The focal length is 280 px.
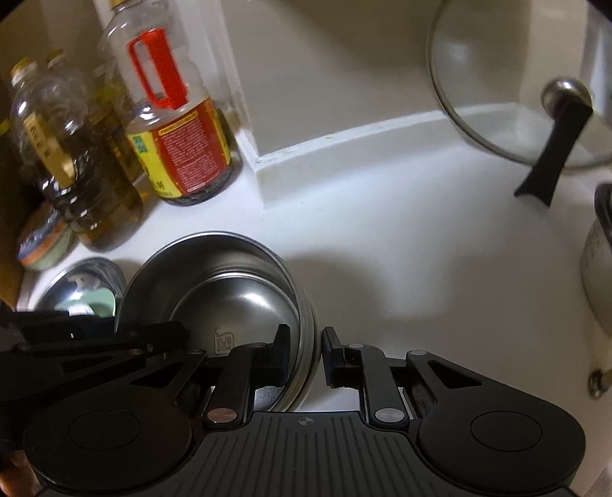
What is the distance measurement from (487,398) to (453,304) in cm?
18.4

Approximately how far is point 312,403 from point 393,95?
32.0 centimetres

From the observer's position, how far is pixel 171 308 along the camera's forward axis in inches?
6.34

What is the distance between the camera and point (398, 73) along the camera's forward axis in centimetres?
25.3

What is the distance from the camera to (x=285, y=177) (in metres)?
0.294

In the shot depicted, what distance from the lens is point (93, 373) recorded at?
7.6 cm

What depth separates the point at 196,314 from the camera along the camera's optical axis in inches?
6.48

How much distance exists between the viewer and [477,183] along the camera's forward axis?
304 mm

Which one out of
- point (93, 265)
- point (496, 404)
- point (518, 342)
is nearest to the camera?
point (496, 404)

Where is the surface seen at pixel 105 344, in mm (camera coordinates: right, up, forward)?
(-90, -36, 103)

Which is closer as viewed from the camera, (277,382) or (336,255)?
(277,382)

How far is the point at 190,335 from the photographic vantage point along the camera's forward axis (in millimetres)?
162

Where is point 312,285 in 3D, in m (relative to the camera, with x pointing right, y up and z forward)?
(0.007, -0.018, 0.252)

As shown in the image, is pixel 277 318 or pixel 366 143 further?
pixel 366 143

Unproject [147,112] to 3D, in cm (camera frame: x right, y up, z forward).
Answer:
(-16.7, 16.3, 24.1)

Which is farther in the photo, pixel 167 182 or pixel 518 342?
pixel 167 182

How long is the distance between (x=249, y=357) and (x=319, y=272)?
175mm

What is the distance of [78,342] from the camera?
3.76 inches

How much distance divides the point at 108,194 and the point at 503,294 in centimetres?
44.5

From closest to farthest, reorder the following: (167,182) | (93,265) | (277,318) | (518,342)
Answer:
1. (277,318)
2. (518,342)
3. (93,265)
4. (167,182)

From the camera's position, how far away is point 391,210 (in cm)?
29.2

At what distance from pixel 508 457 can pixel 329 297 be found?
207 millimetres

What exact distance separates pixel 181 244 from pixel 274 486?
0.131m
